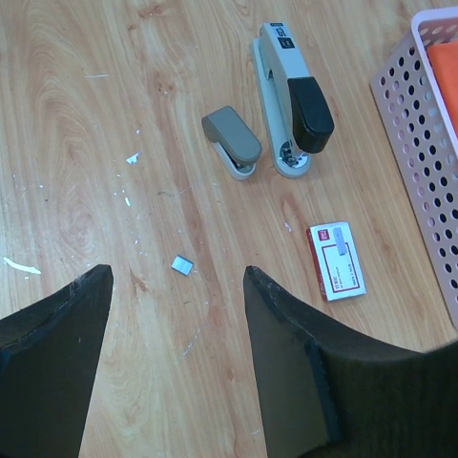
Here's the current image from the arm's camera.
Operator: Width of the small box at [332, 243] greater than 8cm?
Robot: No.
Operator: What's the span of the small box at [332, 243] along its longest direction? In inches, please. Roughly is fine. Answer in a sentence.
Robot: The object referred to as the small box at [332, 243] is roughly 3in long.
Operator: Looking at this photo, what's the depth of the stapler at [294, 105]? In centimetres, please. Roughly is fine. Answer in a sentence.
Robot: From where the picture was taken, the stapler at [294, 105] is about 32cm away.
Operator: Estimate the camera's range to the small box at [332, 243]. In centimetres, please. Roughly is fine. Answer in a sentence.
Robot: The camera is separated from the small box at [332, 243] by 34cm.
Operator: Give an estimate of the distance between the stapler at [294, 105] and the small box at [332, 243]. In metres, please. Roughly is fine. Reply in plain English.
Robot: Straight-line distance, the stapler at [294, 105] to the small box at [332, 243]: 0.13m.
